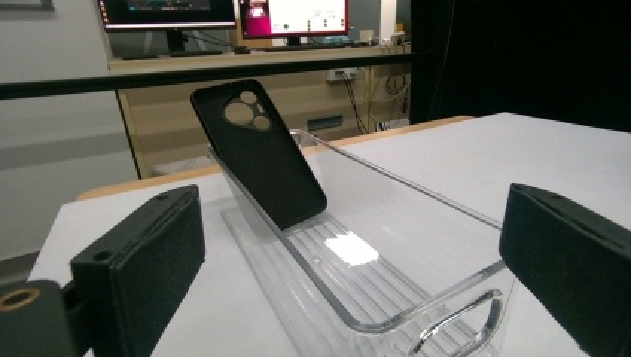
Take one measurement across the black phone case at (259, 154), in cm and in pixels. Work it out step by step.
True size ≈ 16.6 cm
Opposite edges: (219, 84), (298, 223)
Size in the image = sqrt((298 - 219)^2 + (223 - 84)^2) = 160 px
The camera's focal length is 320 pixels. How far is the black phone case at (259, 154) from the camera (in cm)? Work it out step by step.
Distance from the camera = focal length * true size / size in the image = 320 * 16.6 / 160 = 33.2 cm
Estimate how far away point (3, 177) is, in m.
1.114
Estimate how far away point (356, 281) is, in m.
0.233
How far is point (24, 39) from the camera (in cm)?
102.8
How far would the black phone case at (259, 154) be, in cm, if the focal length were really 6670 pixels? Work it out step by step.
Distance from the camera = focal length * true size / size in the image = 6670 * 16.6 / 160 = 692.0 cm
